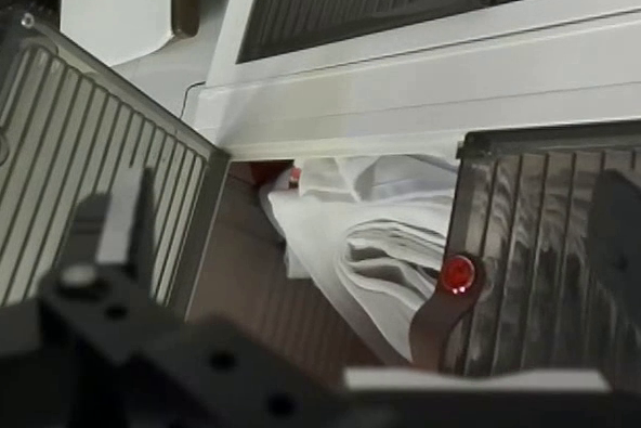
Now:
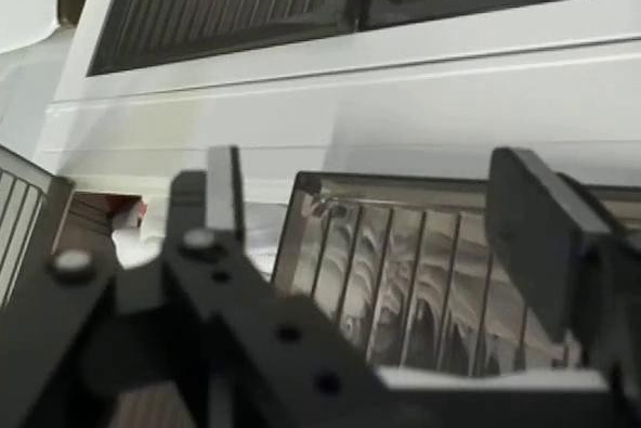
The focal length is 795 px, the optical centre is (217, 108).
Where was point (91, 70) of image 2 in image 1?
[240, 58]
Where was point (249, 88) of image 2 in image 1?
[393, 59]
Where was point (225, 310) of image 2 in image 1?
on the gripper
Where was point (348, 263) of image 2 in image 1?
[490, 193]
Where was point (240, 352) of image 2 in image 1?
on the gripper
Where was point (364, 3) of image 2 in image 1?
out of view
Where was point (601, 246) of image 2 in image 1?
on the gripper
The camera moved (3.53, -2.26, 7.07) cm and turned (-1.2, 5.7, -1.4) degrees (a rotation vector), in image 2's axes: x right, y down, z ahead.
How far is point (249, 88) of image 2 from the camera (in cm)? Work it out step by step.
Same point in image 1: (393, 59)
Lens distortion: small
Without the rotation = (393, 59) rotated by (1.2, -5.7, 1.4) degrees = (313, 47)
Disparity in x = 313 - 249 = 64 px
Pixels from centre = 313 - 217 = 96 px
Depth = (focal length * move right - pixels from centre * move ahead) / disparity = (795 * 3.53 - 96 * 7.07) / 64 = (2806.35 - 678.72) / 64 = 2127.63 / 64 = 33.2 cm
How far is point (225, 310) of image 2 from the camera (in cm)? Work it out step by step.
Same point in image 1: it moves with the camera, so can't triangulate
Estimated depth ≈ 10.1 cm
